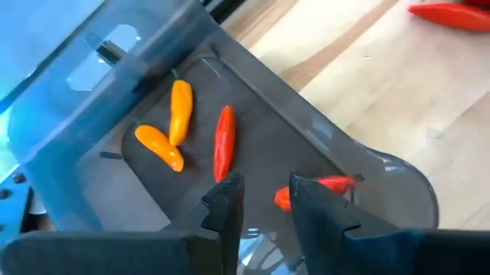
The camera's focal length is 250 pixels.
Is the long orange pepper located at x=150, y=137 at a distance of less than 63 millimeters from the tips of the gripper fingers?
Options: No | Yes
=> No
My fingers vs the red pepper located at x=227, y=123: how far apart, left to right?
Options: right: 25 millimeters | left: 25 millimeters
=> left: 25 millimeters
Robot, how far up or down in your own frame do you need to shift to line up with the red pepper located at x=227, y=123 in mm?
=> up: 3 millimeters
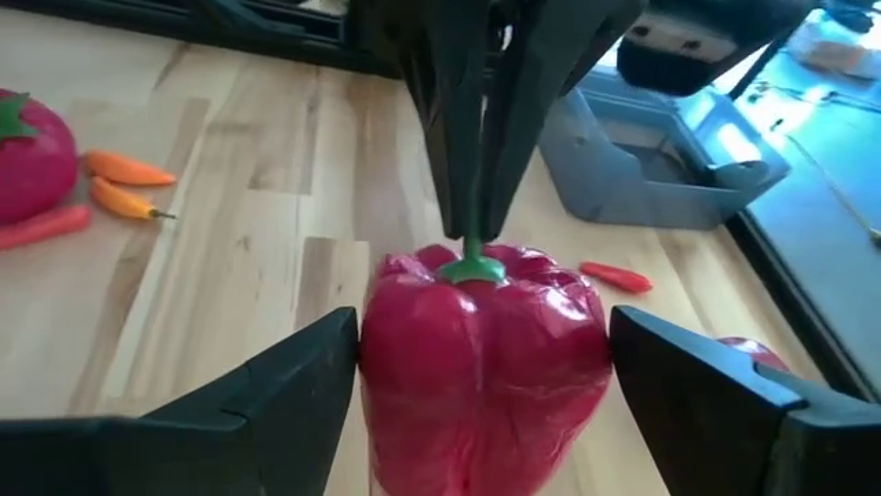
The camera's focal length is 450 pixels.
Is the thin orange carrot located at x=130, y=205 at a distance of less than 120 millimeters from the tips of the gripper fingers?
Options: No | Yes
=> No
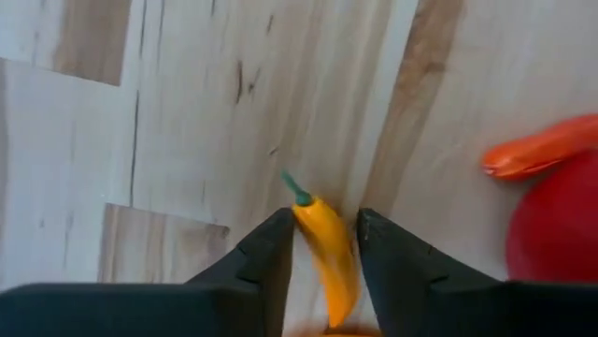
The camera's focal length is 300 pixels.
Is the red tomato located at x=553, y=230 at a distance of less than 100 millimeters from the tips of the gripper fingers?
Options: Yes | No
=> Yes
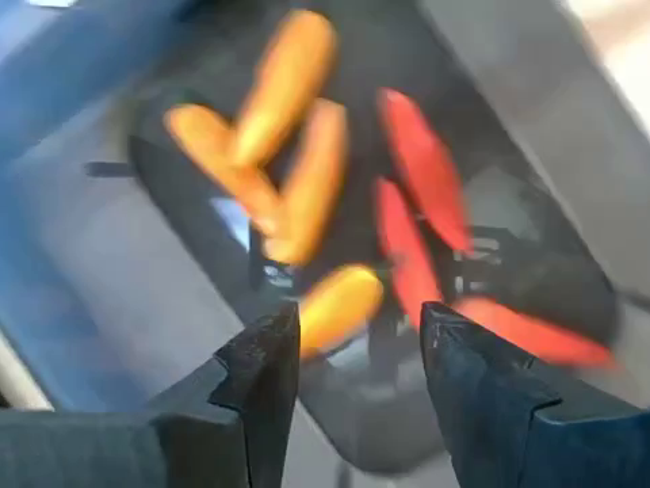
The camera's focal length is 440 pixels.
Is the yellow pepper located at x=314, y=180 at a distance of less than 30 millimeters from the tips of the gripper fingers?
Options: Yes | No
=> No
